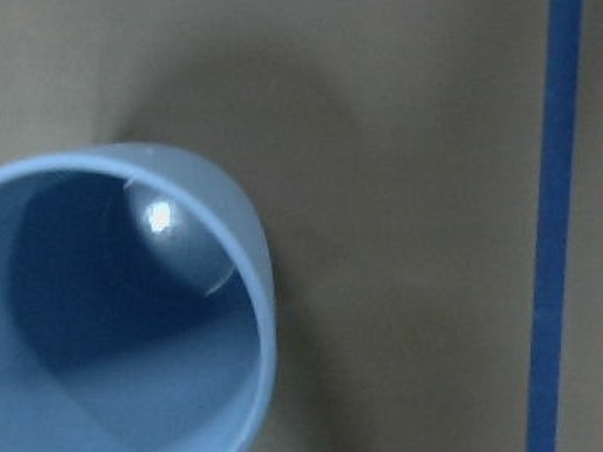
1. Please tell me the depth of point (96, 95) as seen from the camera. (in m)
Its depth is about 0.247 m.
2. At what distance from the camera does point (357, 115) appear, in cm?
Estimated at 24.7 cm.
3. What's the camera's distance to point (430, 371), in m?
Estimated at 0.266 m.
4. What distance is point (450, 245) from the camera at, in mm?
It's about 256 mm away.
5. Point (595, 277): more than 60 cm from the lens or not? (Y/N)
N
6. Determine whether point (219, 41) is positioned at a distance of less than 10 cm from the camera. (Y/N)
N
